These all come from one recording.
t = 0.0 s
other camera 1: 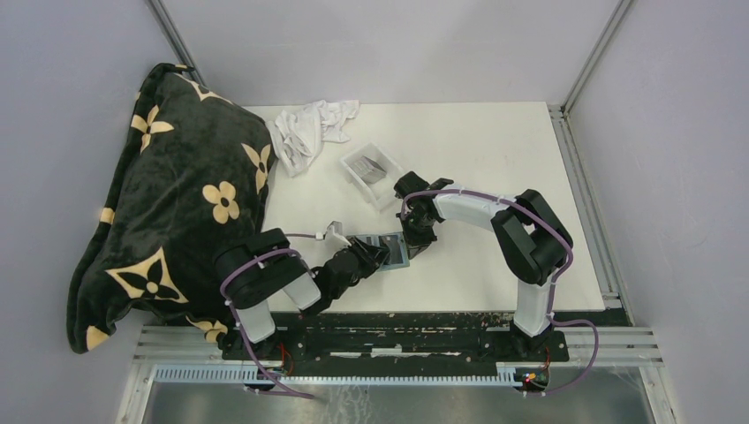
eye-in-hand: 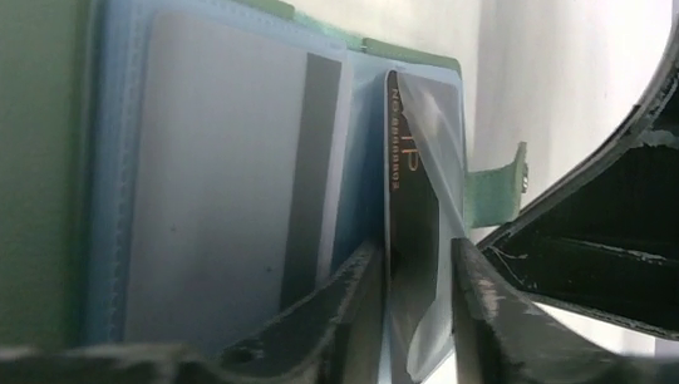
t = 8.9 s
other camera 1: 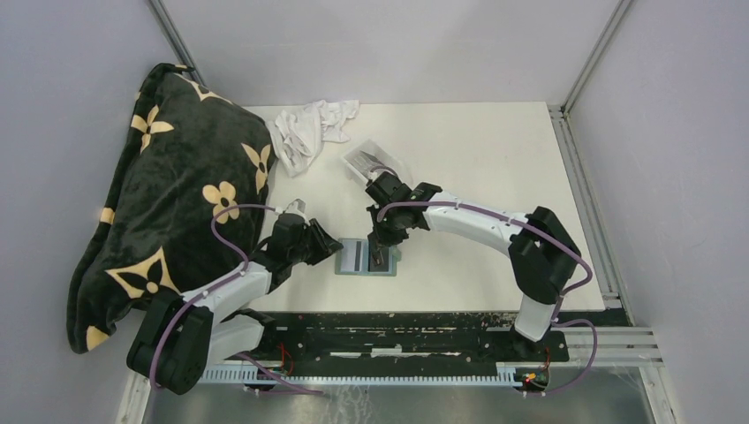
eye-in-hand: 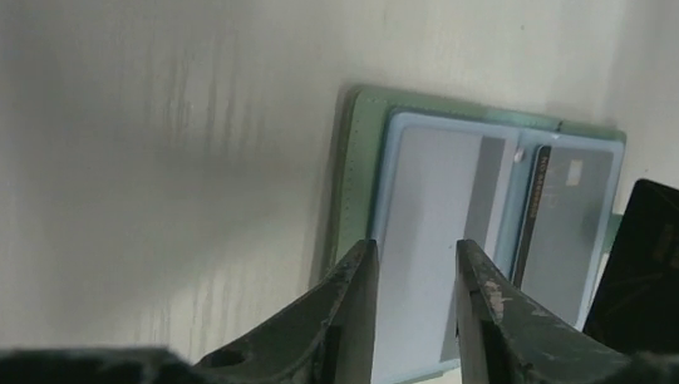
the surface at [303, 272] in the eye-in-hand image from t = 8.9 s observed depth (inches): 6.7
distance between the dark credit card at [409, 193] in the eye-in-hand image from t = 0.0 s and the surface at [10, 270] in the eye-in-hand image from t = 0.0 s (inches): 3.4
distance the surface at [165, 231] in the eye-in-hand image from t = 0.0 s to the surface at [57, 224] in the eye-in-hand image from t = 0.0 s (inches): 0.6
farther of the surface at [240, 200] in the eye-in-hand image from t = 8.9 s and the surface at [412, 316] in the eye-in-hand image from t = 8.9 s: surface at [412, 316] in the eye-in-hand image from t = 8.9 s
